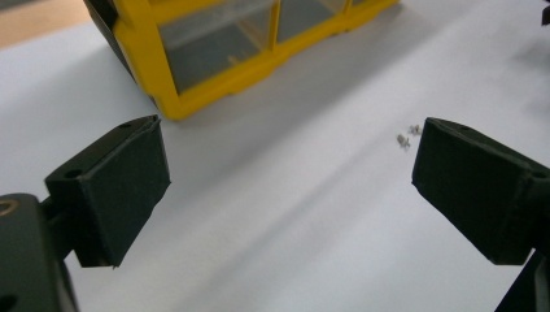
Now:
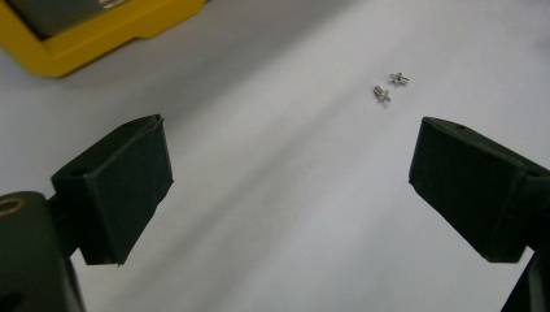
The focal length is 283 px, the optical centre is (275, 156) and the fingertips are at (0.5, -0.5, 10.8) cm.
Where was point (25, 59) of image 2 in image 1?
[169, 107]
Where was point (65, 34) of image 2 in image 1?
[191, 91]
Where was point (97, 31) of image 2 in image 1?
[211, 89]
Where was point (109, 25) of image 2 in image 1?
[218, 85]
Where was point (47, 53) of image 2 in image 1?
[180, 104]
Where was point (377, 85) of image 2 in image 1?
[400, 133]
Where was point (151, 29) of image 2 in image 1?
[238, 86]
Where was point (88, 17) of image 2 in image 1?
[206, 79]
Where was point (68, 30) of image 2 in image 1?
[193, 88]
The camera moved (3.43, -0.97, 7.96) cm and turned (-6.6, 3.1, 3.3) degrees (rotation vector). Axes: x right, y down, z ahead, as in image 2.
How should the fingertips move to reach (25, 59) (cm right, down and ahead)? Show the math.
In image 1: (169, 107)
Lens distortion: small
With the camera's turn undone = (169, 107) rotated by (6.6, -3.1, -3.3) degrees = (144, 78)
Parallax in x = 144 - 25 = 119 px
Pixels from centre = 144 - 275 = -131 px
Depth = (focal length · move right - pixels from centre · move ahead) / parallax = (283 · 3.43 - (-131) · 7.96) / 119 = (970.69 - (-1042.76)) / 119 = 2013.45 / 119 = 16.9 cm
Right of the camera ≈ -15.1 cm
Down from the camera ≈ -5.9 cm
From the fingertips = (right, down, depth) - fingertips = (-15.1, -5.9, 16.9) - (0.5, -0.5, 10.8) = (-15.6, -5.4, 6.1) cm
Between the fingers? no
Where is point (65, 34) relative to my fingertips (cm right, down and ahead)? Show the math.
In image 1: (191, 91)
Lens distortion: small
With the camera's turn undone = (191, 91) rotated by (6.6, -3.1, -3.3) degrees = (166, 60)
Parallax in x = 166 - 65 = 101 px
Pixels from centre = 166 - 275 = -109 px
Depth = (focal length · move right - pixels from centre · move ahead) / parallax = (283 · 3.43 - (-109) · 7.96) / 101 = (970.69 - (-867.64)) / 101 = 1838.33 / 101 = 18.2 cm
Right of the camera ≈ -13.7 cm
Down from the camera ≈ -7.9 cm
From the fingertips = (right, down, depth) - fingertips = (-13.7, -7.9, 18.2) - (0.5, -0.5, 10.8) = (-14.2, -7.4, 7.4) cm
Between the fingers? no
